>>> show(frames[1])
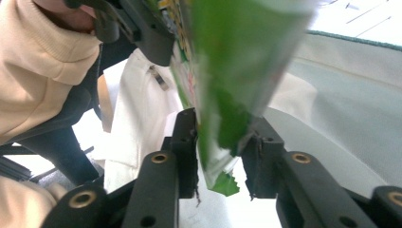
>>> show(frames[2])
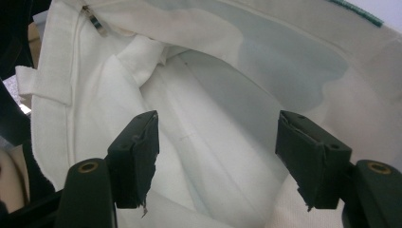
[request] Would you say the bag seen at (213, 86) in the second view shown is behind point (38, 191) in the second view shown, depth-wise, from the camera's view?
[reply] no
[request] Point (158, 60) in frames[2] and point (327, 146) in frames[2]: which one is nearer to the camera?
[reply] Point (327, 146) in frames[2] is closer to the camera.
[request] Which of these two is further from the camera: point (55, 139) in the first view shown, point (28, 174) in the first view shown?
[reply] Point (28, 174) in the first view shown is more distant.
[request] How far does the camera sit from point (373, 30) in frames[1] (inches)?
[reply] Looks like 11.7 inches.
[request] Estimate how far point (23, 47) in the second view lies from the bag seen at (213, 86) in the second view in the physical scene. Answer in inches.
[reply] ~14.9 inches
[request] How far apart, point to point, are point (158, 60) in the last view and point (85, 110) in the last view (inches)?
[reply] Close to 4.2 inches.
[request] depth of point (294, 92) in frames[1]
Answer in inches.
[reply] About 8.5 inches.
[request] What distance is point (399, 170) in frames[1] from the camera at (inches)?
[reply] Estimated at 5.9 inches.
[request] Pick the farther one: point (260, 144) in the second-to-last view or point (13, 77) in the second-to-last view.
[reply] It would be point (13, 77) in the second-to-last view.
